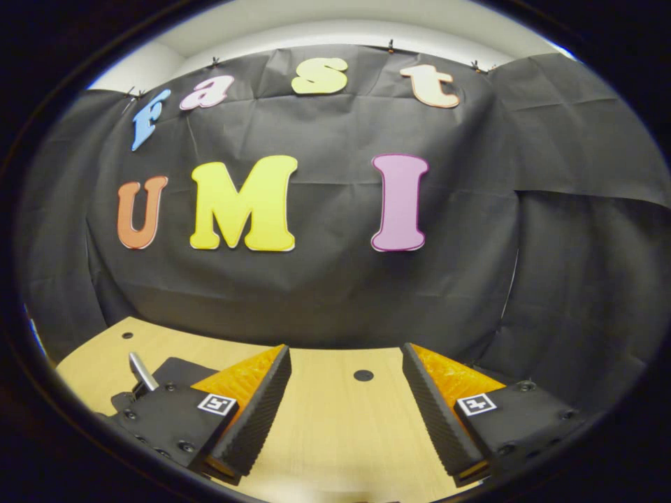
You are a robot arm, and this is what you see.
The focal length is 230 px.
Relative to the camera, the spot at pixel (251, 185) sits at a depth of 0.755 metres.
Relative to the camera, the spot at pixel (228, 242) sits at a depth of 0.777 metres.
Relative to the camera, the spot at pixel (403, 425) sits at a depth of 0.401 metres.
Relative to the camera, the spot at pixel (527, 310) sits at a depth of 0.744 metres.
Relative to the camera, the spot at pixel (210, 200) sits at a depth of 0.756 metres.
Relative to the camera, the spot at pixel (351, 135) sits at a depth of 0.749 metres.
